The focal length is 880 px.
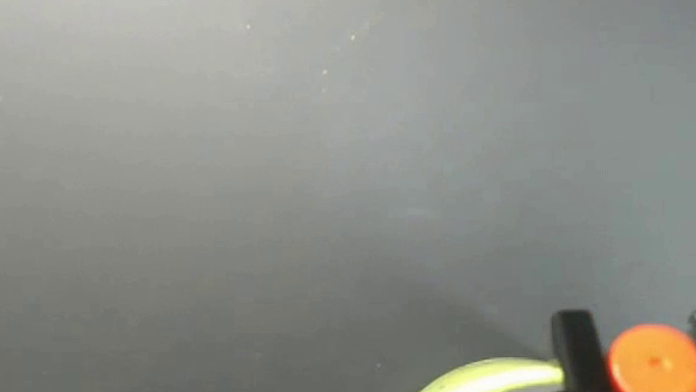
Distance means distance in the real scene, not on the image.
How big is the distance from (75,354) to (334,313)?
0.265ft

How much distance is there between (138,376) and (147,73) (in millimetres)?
96

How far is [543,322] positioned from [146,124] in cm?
14.1

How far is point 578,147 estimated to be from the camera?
0.28 meters

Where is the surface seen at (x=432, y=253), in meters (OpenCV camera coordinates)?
(0.027, 0.018, 0.280)

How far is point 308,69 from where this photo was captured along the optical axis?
0.960 feet

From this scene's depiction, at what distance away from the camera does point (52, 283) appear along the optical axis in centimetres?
29.2

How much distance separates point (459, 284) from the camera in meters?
0.28

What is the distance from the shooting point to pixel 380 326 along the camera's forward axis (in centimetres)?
27.9

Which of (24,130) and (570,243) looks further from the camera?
(24,130)

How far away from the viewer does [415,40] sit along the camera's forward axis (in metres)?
0.29

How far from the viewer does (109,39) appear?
30.1 cm

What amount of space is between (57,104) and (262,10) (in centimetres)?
7.1

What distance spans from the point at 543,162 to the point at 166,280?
12.5cm

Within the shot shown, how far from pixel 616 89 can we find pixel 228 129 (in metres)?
0.12

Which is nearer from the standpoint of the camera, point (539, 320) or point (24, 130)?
point (539, 320)

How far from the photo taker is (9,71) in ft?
0.99

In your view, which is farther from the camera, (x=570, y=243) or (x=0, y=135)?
(x=0, y=135)

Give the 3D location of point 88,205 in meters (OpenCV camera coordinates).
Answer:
(-0.080, 0.004, 0.294)

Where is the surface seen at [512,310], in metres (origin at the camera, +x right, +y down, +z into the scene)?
(0.052, 0.036, 0.275)

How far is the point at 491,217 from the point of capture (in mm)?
280
